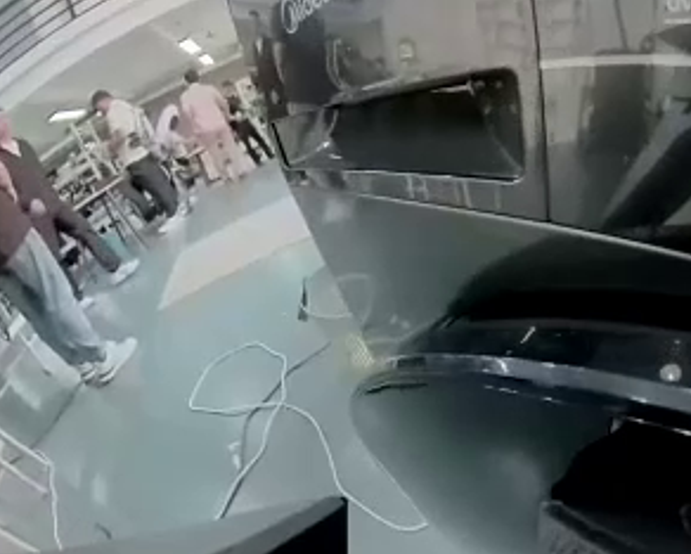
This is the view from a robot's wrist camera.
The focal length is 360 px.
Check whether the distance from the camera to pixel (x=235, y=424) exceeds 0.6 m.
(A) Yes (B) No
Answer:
(A)
